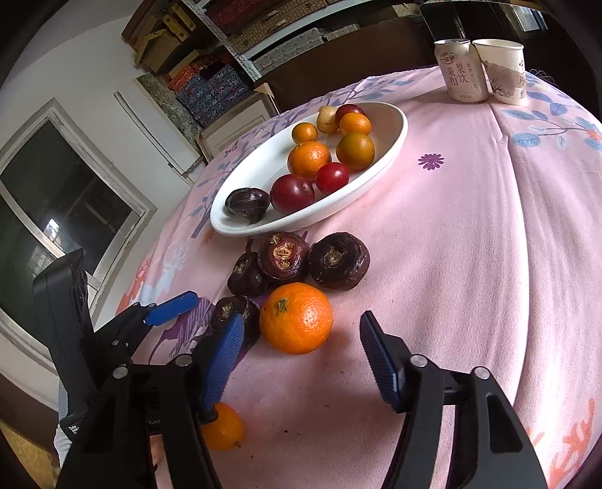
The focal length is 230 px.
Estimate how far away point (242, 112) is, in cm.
108.5
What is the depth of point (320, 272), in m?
0.15
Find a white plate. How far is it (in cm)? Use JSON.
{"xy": [264, 165], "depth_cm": 33.4}
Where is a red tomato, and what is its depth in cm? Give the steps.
Position in the image: (333, 175)
Edges: (316, 185), (347, 168)
Size in the image = √((347 - 316)² + (185 - 168)²) = 35 px
Actual size ≈ 3.1 cm
Depth = focal length × actual size / size in the image = 230 × 3.1 / 35 = 20.4 cm
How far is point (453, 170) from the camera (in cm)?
15.6
